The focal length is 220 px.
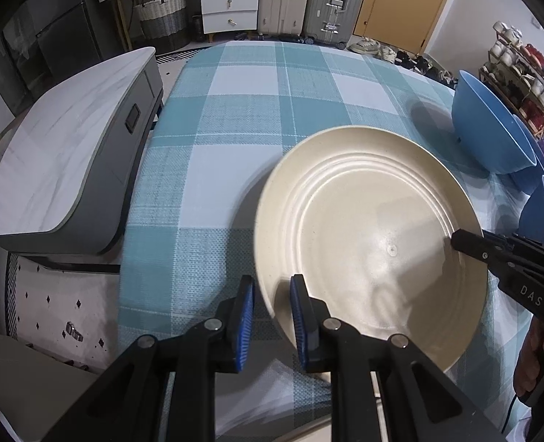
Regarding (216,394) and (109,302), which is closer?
(216,394)

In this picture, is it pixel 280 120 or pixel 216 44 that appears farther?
pixel 216 44

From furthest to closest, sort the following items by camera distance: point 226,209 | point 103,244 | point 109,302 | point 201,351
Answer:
point 109,302 → point 103,244 → point 226,209 → point 201,351

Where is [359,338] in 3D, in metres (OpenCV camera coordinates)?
(0.031, 0.042, 0.067)

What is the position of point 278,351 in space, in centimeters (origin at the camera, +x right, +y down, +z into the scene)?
(0.4, 7.8, 11.8)

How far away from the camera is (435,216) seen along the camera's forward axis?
160mm

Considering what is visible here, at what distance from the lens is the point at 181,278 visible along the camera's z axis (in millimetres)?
132

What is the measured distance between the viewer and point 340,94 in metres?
0.223

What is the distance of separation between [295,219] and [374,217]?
6.3 cm

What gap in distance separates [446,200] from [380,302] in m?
0.117

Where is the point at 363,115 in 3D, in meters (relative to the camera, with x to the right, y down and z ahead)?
(0.101, -0.117, 0.211)

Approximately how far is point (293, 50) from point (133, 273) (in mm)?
348

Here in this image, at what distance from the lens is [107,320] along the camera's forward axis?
1.528ft

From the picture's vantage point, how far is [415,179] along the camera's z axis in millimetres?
169

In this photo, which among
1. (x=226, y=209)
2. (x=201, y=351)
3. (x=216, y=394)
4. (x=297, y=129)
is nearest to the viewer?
(x=201, y=351)

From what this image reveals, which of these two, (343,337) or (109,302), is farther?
(109,302)

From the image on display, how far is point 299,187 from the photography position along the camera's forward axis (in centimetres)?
15.3

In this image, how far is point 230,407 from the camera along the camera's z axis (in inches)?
3.94

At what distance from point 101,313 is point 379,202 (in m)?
0.719

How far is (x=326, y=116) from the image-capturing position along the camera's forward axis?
0.663ft

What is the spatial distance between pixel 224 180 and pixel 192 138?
56 mm

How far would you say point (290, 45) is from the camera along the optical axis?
0.891ft

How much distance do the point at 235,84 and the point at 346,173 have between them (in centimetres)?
16.1
